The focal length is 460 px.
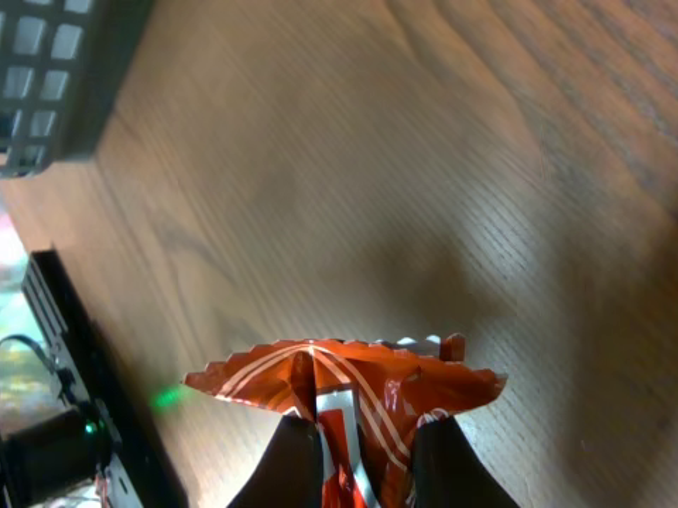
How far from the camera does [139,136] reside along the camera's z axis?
1.198 feet

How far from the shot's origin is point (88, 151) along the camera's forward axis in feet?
1.347

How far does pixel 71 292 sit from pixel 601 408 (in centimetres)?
48.0

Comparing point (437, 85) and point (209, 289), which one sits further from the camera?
point (209, 289)

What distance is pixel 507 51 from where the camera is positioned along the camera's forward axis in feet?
0.605

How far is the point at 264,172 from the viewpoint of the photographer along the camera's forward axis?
28.1 cm

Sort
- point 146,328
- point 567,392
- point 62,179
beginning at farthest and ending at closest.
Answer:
point 62,179 > point 146,328 > point 567,392

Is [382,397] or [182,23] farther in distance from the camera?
[182,23]

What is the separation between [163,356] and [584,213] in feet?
1.093

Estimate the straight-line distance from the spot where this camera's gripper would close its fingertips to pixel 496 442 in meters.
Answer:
0.143

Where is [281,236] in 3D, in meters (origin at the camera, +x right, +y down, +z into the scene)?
(-0.034, -0.011, 0.279)

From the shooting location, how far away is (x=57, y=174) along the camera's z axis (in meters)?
0.467

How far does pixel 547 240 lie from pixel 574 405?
0.069 m

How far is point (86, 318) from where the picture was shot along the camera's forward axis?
0.463 meters

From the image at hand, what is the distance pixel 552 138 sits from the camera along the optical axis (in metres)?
0.178

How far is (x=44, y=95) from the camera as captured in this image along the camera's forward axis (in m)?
0.324

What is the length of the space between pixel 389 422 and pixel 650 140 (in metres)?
0.148

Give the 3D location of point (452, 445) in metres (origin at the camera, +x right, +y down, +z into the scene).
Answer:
(0.016, 0.027, 0.064)

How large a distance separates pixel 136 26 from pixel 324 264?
22.8cm

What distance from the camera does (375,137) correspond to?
22.9cm

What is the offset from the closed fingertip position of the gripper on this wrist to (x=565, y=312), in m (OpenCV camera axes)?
(0.089, -0.011, 0.088)

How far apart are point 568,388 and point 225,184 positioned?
0.760 feet

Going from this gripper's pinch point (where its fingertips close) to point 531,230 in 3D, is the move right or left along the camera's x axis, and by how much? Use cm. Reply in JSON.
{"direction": "right", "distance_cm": 7.7}

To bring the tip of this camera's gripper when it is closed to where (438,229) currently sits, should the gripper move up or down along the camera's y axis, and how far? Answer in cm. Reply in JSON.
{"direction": "up", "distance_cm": 4.6}

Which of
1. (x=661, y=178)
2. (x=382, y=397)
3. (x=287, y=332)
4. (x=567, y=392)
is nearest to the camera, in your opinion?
(x=382, y=397)

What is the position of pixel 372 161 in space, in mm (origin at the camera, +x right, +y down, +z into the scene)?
(17, -47, 232)

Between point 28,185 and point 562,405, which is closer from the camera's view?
point 562,405
